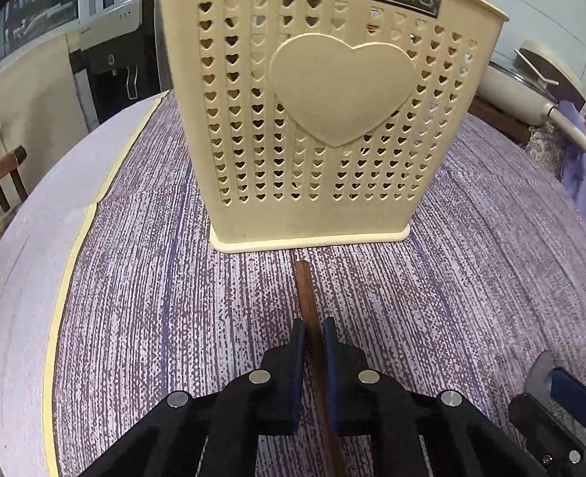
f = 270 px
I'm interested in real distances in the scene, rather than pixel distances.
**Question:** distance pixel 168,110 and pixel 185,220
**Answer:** Estimated: 0.237m.

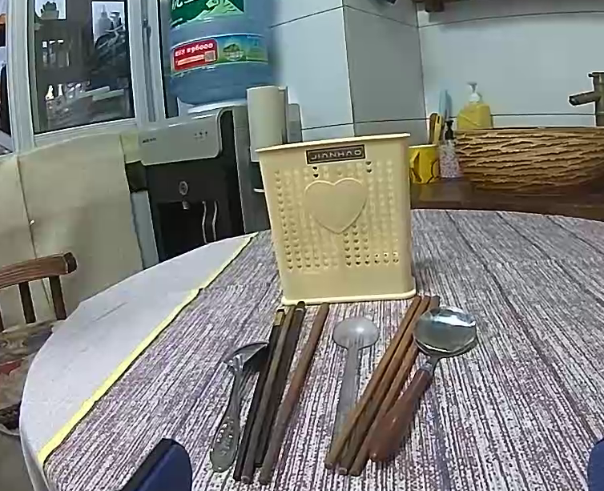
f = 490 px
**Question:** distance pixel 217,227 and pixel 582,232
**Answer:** Estimated: 0.800m.

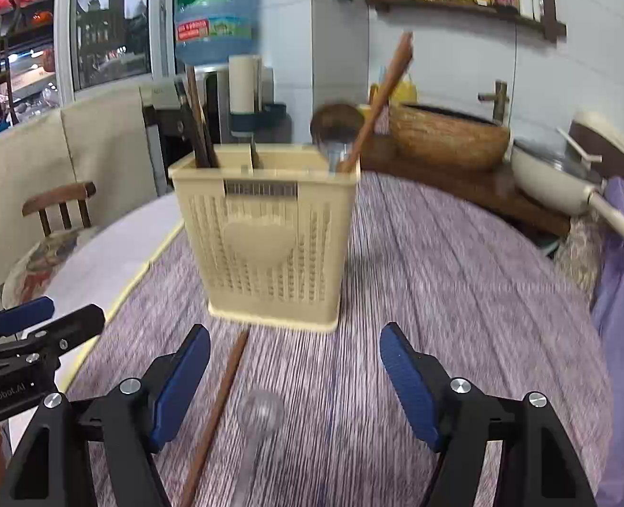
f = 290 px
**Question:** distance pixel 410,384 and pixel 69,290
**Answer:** Estimated: 0.418m.

